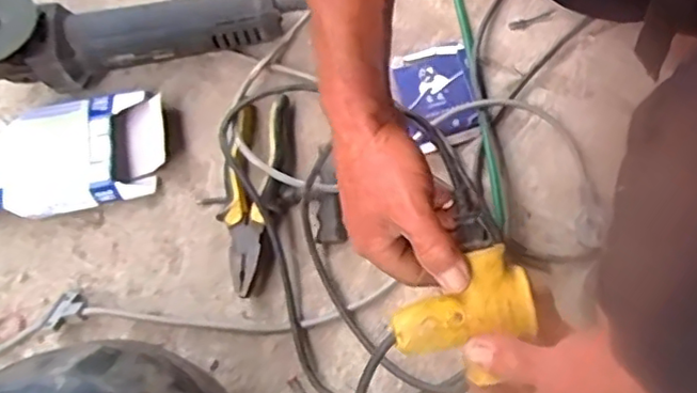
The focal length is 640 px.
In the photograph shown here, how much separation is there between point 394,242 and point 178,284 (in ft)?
0.908

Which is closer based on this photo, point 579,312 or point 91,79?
point 579,312

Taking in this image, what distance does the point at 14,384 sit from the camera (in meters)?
0.427

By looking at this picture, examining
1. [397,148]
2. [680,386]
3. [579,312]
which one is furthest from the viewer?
[579,312]

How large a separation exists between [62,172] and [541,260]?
1.469 feet

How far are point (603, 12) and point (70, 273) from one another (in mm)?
574

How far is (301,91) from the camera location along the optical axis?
0.664 m

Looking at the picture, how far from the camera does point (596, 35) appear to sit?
0.611 m

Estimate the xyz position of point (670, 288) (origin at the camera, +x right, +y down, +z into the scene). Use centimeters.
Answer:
(12.4, 3.6, 23.2)

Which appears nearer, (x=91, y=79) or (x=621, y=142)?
(x=621, y=142)

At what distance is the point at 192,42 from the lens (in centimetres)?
66.0

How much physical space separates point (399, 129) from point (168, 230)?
1.072 ft

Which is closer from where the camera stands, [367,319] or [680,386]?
[680,386]

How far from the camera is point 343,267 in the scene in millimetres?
605

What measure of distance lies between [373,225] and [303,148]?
268mm

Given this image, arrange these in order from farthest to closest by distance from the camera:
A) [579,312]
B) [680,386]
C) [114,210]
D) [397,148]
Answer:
[114,210] → [579,312] → [397,148] → [680,386]

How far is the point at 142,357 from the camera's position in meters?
0.457

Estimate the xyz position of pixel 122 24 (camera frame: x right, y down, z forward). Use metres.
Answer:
(-0.210, -0.168, 0.658)

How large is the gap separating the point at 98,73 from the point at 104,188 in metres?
0.127

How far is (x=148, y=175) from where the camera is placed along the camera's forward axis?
665 mm

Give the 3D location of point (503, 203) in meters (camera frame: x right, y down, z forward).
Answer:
(0.149, 0.007, 0.596)

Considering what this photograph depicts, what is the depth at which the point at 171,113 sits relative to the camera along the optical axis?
0.677m

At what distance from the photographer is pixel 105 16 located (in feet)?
2.161
